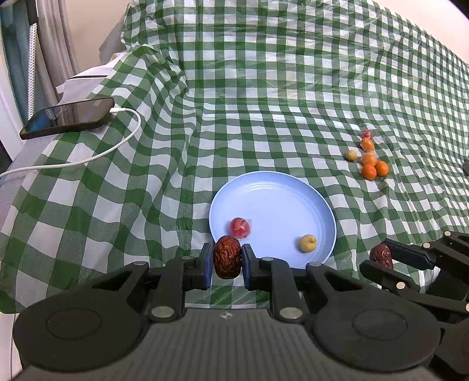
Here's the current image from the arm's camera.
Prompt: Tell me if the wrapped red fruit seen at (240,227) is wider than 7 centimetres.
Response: no

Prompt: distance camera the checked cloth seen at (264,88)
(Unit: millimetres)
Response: Approximately 584 millimetres.

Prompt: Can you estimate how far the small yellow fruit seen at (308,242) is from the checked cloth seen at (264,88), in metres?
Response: About 0.482 metres.

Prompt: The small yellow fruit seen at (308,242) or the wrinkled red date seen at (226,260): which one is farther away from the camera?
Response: Farther: the small yellow fruit

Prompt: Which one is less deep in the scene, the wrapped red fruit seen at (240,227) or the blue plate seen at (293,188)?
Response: The wrapped red fruit is closest.

